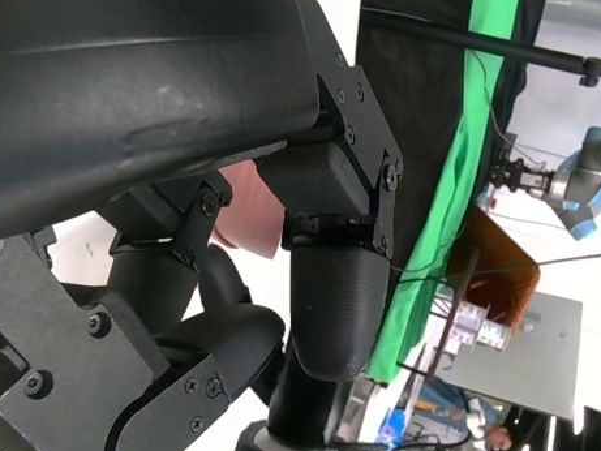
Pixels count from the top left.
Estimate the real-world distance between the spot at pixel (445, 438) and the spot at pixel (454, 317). ~175.9 cm.
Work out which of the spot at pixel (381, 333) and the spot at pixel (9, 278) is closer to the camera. The spot at pixel (9, 278).
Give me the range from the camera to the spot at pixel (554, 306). ~164.6 cm.
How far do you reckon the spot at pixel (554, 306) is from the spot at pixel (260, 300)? ~140.5 cm.
